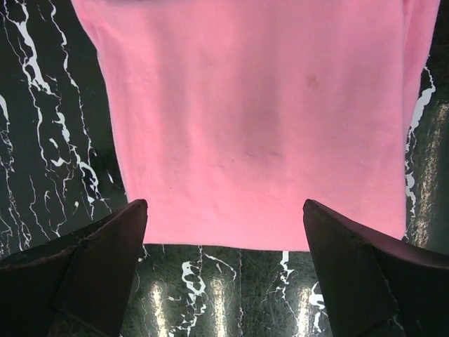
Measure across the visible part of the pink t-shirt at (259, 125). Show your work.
True span ≈ 20.8 cm
Edges: (112, 125), (408, 125)
Span in pixels = 408 − 112 = 296 px
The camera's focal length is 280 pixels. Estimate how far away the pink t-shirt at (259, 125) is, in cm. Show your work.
Depth = focal length × true span ÷ span in pixels = 280 × 20.8 ÷ 296 = 19.7 cm
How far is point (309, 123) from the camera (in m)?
0.178
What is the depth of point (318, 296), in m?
0.259
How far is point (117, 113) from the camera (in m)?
0.212
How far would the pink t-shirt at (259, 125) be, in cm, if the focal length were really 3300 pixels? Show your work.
Depth = focal length × true span ÷ span in pixels = 3300 × 20.8 ÷ 296 = 231.9 cm
